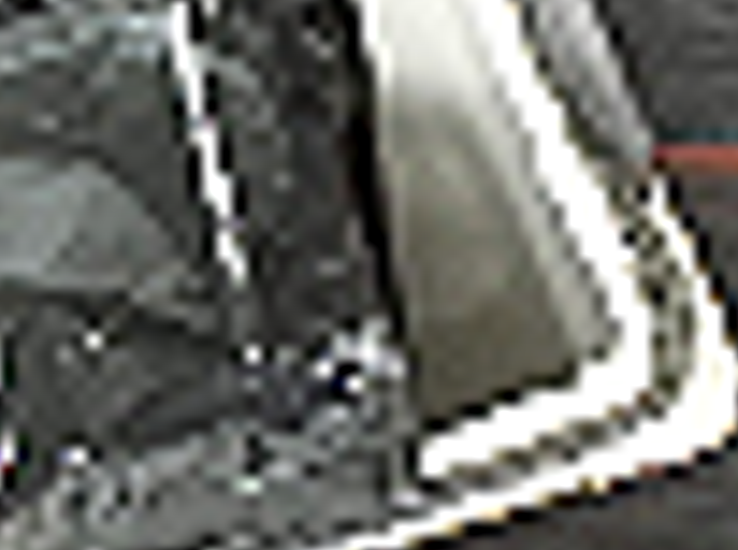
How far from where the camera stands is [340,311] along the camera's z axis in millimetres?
420

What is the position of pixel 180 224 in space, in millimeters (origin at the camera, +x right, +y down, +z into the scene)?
(-67, -18, 446)

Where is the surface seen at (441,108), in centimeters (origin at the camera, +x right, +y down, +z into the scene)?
(3.2, -7.6, 58.9)

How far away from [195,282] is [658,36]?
0.811 feet

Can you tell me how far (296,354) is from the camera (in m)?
0.421

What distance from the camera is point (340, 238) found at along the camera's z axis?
1.400 ft

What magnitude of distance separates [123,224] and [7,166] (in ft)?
0.206

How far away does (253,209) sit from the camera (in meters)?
0.439

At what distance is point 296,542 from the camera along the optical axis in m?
0.404

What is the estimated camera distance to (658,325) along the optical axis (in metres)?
0.382

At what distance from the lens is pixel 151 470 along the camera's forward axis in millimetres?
428

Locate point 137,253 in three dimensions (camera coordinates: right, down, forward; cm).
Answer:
(-8.3, -0.7, 44.9)

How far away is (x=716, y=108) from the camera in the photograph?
21.97 inches

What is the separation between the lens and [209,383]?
0.428 meters

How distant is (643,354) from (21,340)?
0.215 meters
